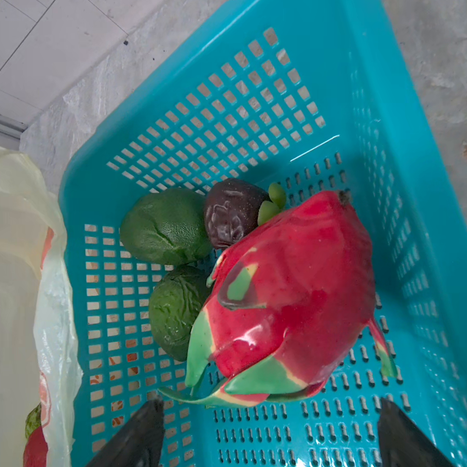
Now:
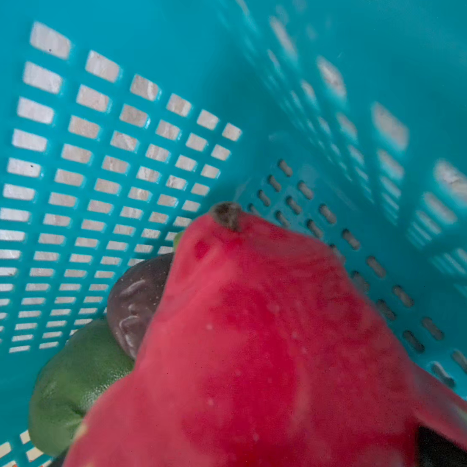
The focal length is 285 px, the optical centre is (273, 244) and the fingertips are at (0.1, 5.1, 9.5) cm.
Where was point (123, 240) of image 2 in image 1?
[217, 152]
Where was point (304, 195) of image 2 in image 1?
[340, 179]
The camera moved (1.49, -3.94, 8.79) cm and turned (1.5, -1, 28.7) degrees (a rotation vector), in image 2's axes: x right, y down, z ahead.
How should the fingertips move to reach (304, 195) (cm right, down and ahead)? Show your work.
Match in image 1: (340, 179)
Lens distortion: small, but non-square pixels can throw off triangulation
Depth ~ 13.5 cm
Right of the camera ~ 1.5 cm
Down from the camera ~ -2.1 cm
From the fingertips = (right, down, depth) - fingertips = (1.5, -2.1, 13.5) - (0.1, 5.1, 9.5) = (1.4, -7.2, 4.0) cm
Between the fingers? no
